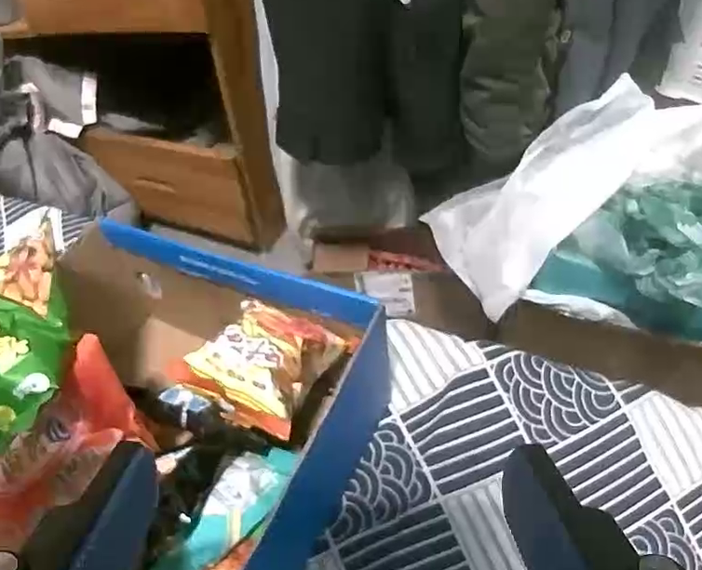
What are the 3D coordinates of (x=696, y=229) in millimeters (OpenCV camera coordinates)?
(262, -44, 378)

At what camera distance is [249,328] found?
12.07 inches

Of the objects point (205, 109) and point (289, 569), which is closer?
point (289, 569)

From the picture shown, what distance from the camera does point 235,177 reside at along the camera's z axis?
2.779 ft

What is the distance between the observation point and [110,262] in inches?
15.62

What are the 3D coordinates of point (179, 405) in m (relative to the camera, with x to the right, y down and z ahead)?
(-0.100, 0.070, 0.318)

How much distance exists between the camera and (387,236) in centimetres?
86.2

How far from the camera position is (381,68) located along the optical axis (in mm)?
548

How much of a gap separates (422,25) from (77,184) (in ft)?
2.178

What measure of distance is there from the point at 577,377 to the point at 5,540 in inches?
14.19

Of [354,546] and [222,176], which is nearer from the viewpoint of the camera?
[354,546]

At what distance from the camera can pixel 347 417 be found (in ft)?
0.973

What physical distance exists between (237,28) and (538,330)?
0.532 metres

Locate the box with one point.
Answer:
[318, 449]

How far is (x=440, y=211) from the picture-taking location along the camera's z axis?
55.8 centimetres

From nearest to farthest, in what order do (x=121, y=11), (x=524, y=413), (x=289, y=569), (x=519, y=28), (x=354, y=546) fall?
(x=289, y=569) → (x=354, y=546) → (x=524, y=413) → (x=519, y=28) → (x=121, y=11)

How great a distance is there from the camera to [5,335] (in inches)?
10.60

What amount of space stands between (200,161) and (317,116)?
34.7 cm
